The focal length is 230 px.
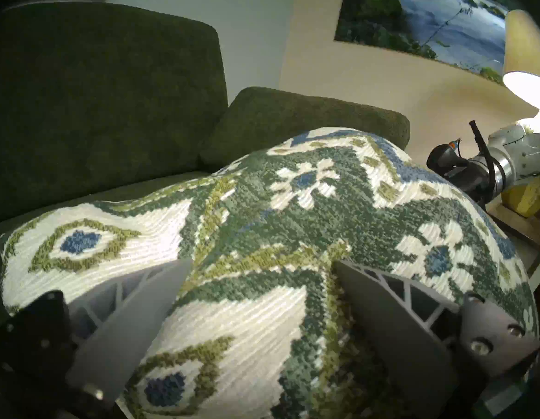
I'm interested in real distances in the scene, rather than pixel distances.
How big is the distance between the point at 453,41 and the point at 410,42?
0.798 feet

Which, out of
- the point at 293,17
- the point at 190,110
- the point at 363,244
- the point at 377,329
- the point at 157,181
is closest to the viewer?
the point at 377,329

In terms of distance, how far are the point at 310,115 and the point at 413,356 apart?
512 mm

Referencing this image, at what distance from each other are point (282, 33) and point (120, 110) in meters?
1.400

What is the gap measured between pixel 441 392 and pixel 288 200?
0.336 ft

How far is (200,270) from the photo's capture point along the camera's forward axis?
0.103m

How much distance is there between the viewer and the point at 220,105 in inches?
25.66

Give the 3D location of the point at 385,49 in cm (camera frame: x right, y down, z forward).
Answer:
(67.0, -92.3, 114.8)

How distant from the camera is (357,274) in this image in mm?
93

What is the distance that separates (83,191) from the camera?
0.400 metres

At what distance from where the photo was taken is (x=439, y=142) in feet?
3.745

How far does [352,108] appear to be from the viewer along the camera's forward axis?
0.491m

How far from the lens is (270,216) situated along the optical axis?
0.391 feet

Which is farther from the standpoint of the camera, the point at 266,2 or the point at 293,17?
the point at 293,17

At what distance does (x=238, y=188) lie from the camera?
0.428 feet

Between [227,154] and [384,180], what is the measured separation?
1.534 feet

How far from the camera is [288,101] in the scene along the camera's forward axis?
54.0 centimetres

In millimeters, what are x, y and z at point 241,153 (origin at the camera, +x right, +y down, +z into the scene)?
(-68, -134, 534)

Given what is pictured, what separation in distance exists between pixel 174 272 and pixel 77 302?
3.9cm

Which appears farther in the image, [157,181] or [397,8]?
[397,8]

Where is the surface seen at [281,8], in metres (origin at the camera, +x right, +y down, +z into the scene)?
(0.083, -1.282, 1.245)

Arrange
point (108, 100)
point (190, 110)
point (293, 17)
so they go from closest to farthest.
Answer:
1. point (108, 100)
2. point (190, 110)
3. point (293, 17)

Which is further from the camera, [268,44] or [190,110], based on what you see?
[268,44]
